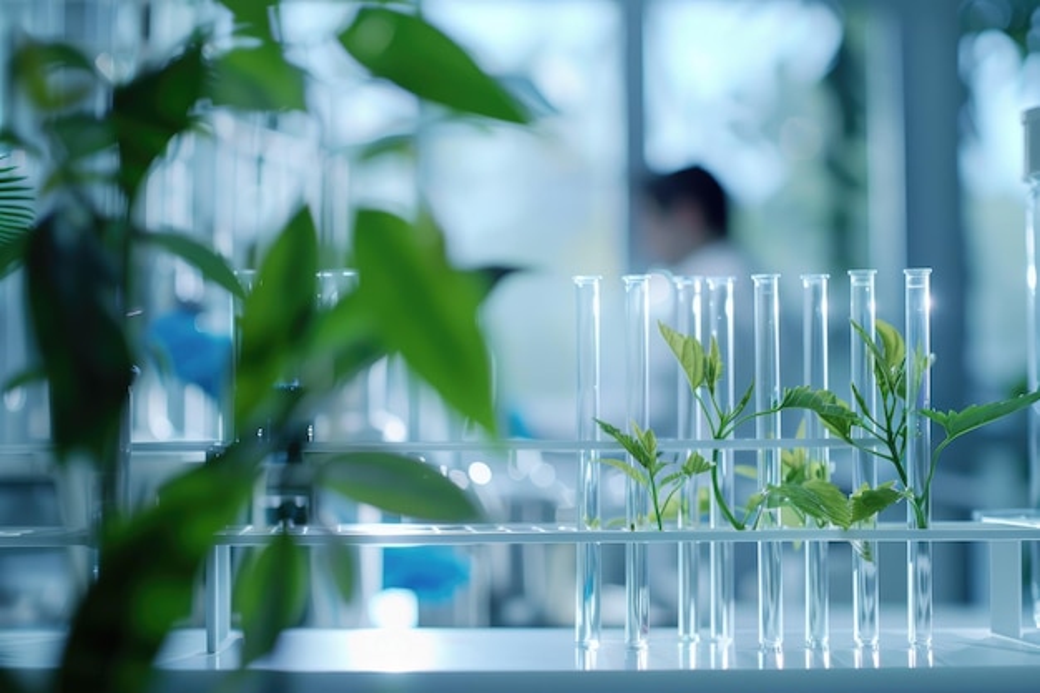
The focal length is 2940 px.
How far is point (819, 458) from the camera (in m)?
1.193
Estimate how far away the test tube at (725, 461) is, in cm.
117.6
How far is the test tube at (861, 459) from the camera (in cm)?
117.0
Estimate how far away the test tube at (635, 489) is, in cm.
116.8
